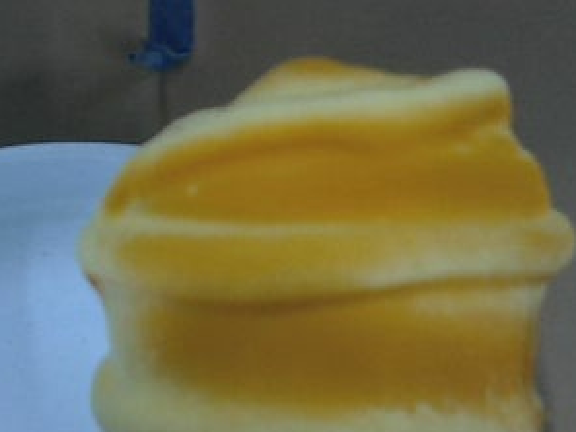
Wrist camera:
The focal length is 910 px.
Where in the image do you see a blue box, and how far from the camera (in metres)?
not visible
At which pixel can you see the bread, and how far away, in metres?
(327, 353), 0.11 m
